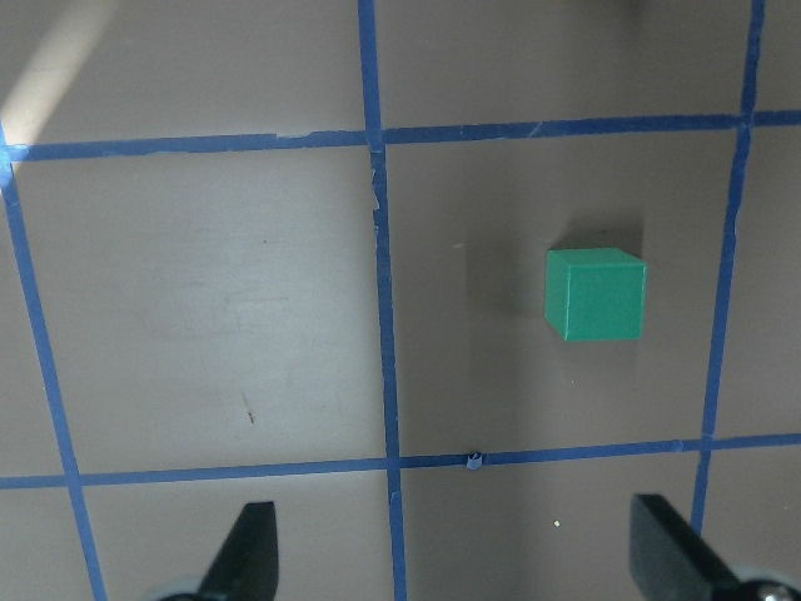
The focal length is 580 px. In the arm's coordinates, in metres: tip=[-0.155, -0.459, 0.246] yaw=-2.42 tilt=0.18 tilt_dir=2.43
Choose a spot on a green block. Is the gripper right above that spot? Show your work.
Green block: pixel (593, 284)
Going straight down, the gripper lands at: (412, 284)
Gap right in the picture ≈ 0.113 m
Gap up in the picture ≈ 0.009 m
Picture right, in the arm's axes = (cos(yaw), sin(yaw)) = (cos(-2.42), sin(-2.42)) = (-0.751, -0.661)
Picture up, in the arm's axes = (-sin(yaw), cos(yaw)) = (0.661, -0.751)
Move = gap right × picture right + gap up × picture up = 0.113 × (-0.751, -0.661) + 0.009 × (0.661, -0.751) = (-0.079, -0.081) m
Target = tip + move = (-0.155, -0.459) + (-0.079, -0.081) = (-0.234, -0.540) m
Distance to move = √((-0.079)² + (-0.081)²) = 0.113 m
Lined up (within 0.02 m)? 0.113 ≥ 0.02, so no
